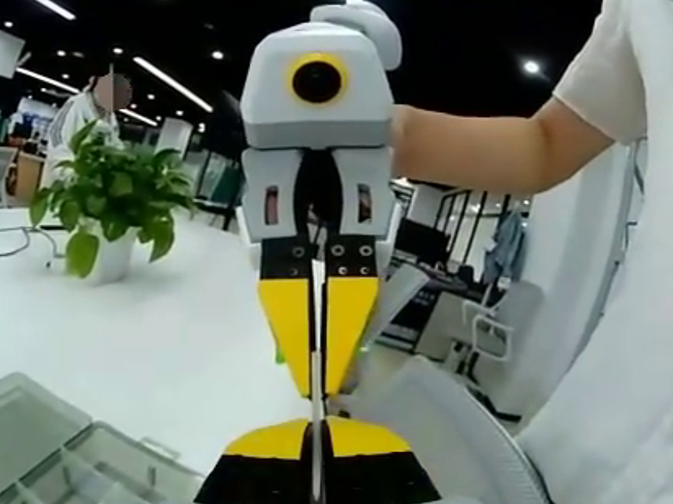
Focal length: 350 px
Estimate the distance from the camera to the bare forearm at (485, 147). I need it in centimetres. 29.9 cm.
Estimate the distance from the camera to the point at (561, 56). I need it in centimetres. 219.0 cm.
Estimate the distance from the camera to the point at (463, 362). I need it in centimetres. 271.5 cm.
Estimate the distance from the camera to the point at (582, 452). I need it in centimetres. 13.0 cm.
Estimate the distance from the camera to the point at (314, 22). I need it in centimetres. 16.2 cm.
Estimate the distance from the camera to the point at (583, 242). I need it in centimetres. 185.8 cm.
